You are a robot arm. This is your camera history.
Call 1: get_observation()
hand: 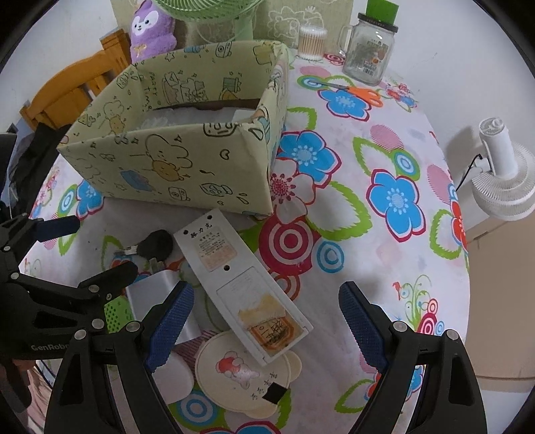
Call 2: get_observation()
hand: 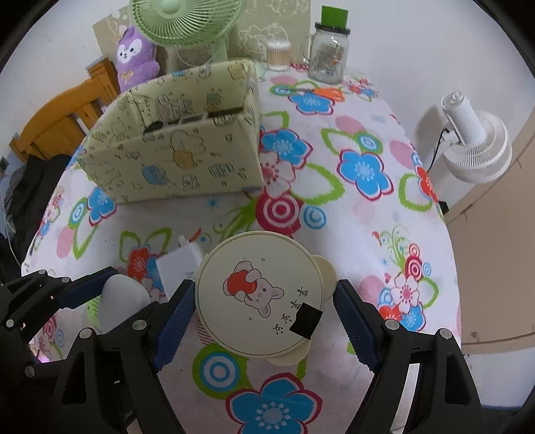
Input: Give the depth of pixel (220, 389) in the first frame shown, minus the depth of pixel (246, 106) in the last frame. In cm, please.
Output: -2.5 cm
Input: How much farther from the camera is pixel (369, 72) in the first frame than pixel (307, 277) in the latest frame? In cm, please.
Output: 13.9 cm
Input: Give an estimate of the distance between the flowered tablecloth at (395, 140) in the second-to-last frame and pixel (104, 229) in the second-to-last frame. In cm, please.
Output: 37.7 cm
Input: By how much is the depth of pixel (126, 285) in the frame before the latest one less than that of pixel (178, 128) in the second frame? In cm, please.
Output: 2.1 cm
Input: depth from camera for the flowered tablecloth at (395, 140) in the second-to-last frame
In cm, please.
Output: 22.1 cm
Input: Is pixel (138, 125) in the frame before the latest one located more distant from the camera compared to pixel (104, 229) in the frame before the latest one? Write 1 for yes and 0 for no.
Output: 1
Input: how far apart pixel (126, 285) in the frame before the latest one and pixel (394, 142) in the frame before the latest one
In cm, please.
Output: 32.8 cm
